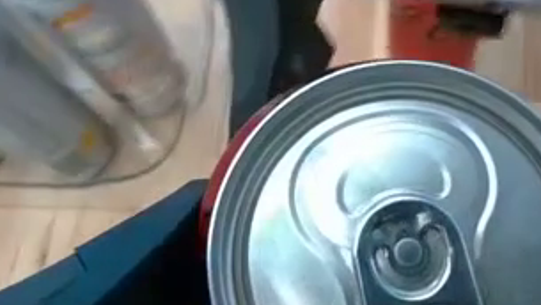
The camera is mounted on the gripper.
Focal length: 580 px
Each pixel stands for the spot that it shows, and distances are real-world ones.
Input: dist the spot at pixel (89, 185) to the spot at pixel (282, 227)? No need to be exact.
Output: 14 inches
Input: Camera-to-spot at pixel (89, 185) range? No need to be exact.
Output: 16 inches
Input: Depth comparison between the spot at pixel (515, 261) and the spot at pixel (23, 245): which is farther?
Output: The spot at pixel (23, 245)
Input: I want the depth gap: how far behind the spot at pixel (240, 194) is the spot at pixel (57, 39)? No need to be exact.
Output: 8 inches
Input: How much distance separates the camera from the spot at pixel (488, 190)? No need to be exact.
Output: 3 inches
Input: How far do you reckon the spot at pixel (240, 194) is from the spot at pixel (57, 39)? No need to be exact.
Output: 10 inches
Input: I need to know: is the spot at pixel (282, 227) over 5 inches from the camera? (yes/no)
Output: No
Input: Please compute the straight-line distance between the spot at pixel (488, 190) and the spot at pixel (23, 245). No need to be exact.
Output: 15 inches
